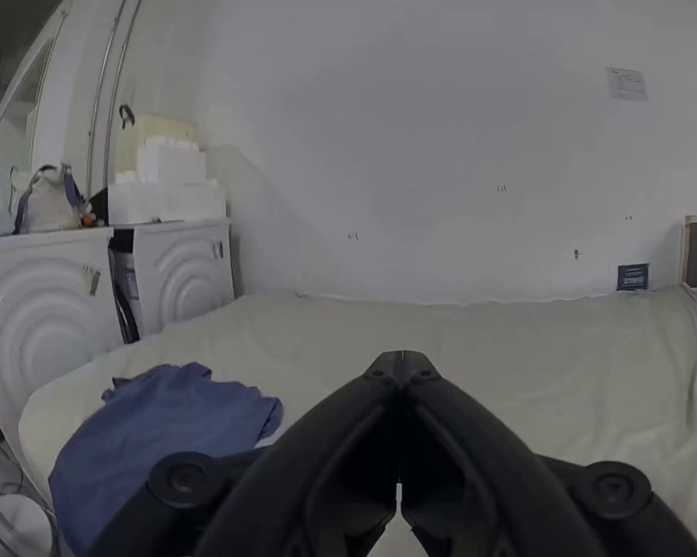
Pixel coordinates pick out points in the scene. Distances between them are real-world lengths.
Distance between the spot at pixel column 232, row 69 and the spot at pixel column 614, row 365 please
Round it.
207 centimetres
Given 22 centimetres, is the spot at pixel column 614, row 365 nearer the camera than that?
No
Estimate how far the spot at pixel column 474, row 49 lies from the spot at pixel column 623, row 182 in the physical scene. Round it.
91 centimetres
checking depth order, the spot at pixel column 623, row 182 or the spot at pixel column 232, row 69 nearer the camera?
The spot at pixel column 623, row 182
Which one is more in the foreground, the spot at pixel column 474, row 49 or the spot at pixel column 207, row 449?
The spot at pixel column 207, row 449
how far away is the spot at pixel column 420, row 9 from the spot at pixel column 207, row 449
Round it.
172 centimetres
